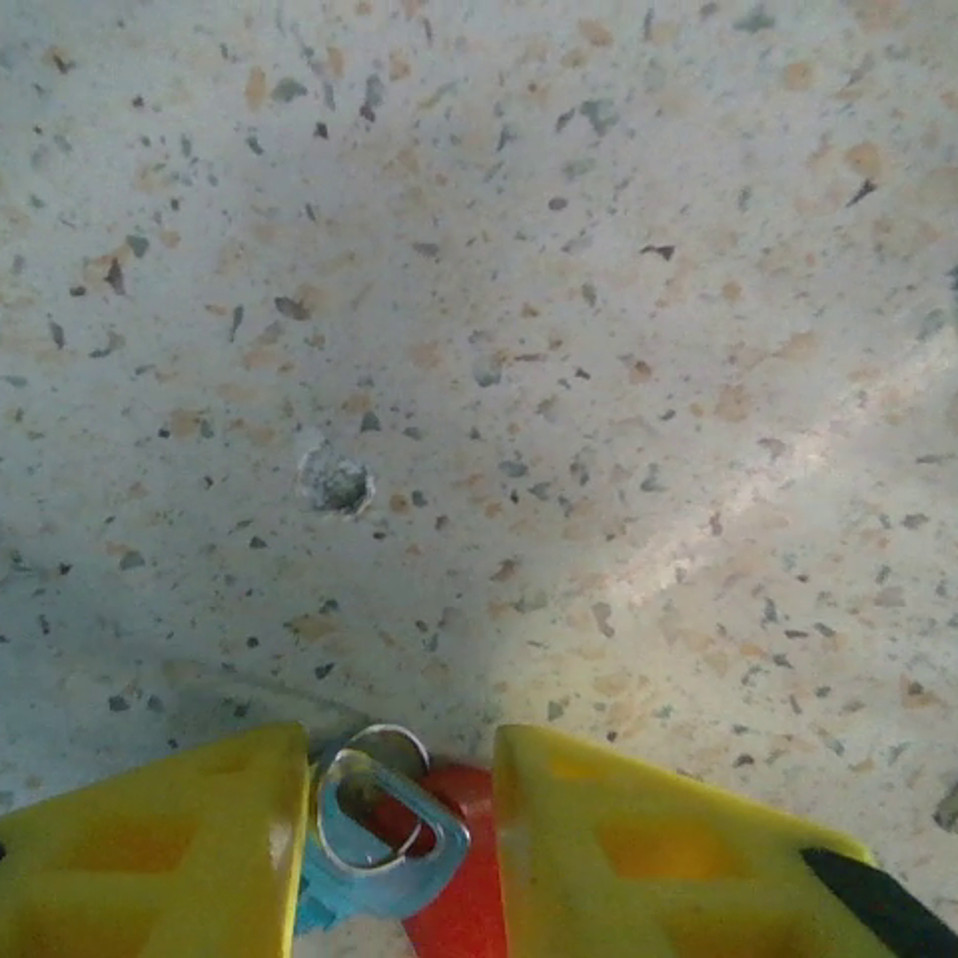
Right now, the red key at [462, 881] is 22 millimeters from the gripper tips.
